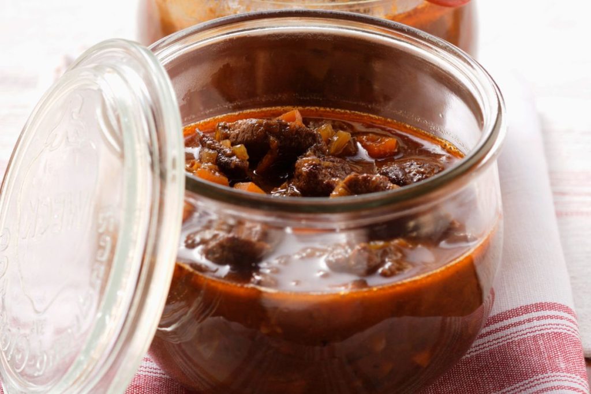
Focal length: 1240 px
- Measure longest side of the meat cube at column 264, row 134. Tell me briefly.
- 3.3cm, roughly.
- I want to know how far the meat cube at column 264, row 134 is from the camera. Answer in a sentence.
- I'd say 39.0cm.
